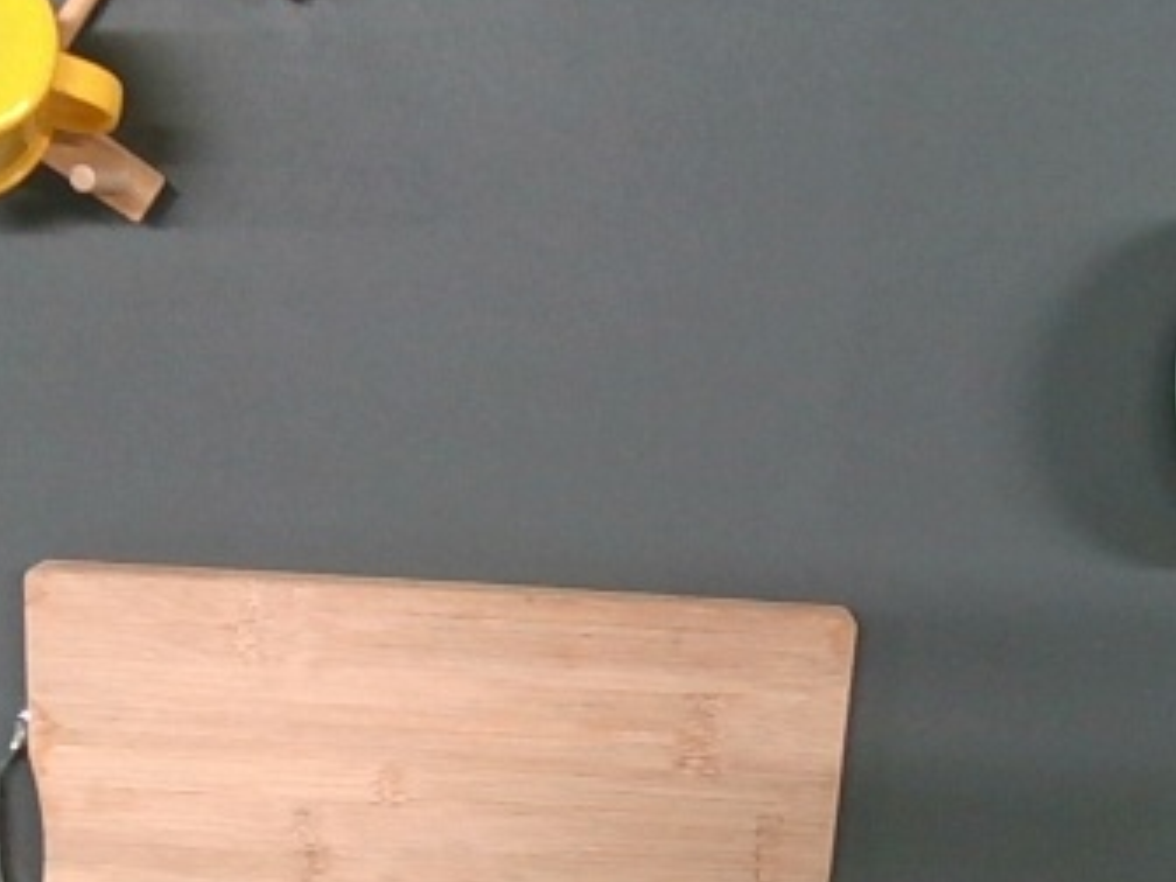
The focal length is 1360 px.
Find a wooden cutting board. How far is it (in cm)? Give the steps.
Pixel: (470, 855)
Endpoints: (45, 827), (827, 878)
Apparent size = sqrt((827 - 45)**2 + (878 - 827)**2) = 784 px
True size ~ 32.3 cm
Distance = focal length * true size / apparent size = 1360 * 32.3 / 784 = 56.0 cm
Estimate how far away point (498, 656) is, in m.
0.537
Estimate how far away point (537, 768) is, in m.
0.546
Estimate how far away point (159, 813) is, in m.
0.560
